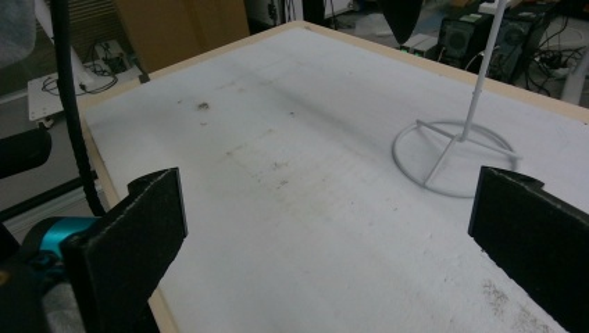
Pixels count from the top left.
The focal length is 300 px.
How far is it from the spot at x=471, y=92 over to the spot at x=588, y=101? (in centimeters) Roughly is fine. about 145 cm
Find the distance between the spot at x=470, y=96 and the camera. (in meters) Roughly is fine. about 0.45 m
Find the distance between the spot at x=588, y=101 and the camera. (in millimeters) about 1394 mm
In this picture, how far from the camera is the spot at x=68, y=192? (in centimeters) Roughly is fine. about 137 cm
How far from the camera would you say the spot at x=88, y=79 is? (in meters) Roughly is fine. about 2.02 m
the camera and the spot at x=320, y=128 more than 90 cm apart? no
